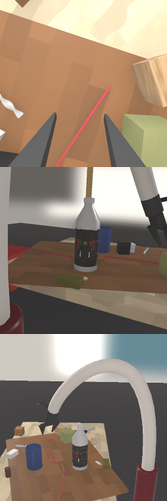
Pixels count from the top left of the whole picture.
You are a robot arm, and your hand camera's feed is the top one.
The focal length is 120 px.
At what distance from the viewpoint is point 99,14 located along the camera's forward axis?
7.20 inches

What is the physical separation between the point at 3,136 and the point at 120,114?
189mm

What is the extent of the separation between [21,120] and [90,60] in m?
0.142

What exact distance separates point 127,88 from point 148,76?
4.3 cm

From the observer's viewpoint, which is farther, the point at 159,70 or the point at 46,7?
the point at 46,7

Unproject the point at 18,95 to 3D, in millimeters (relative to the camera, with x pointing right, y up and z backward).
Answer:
(-100, -19, -184)

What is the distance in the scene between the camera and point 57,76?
0.606 ft

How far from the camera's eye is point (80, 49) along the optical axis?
0.184 metres

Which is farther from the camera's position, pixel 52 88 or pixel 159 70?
pixel 52 88

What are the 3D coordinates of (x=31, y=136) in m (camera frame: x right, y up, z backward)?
(-0.083, -0.084, -0.188)

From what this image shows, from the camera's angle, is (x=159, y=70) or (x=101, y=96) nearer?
(x=159, y=70)

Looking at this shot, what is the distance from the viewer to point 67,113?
189 millimetres

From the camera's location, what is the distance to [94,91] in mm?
189

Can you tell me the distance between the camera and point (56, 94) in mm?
186

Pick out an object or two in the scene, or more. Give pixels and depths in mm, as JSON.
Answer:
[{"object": "block", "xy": [158, 141], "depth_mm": 136}]

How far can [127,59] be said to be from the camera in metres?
0.189

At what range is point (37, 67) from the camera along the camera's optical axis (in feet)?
0.599

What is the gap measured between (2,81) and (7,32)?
0.074 meters
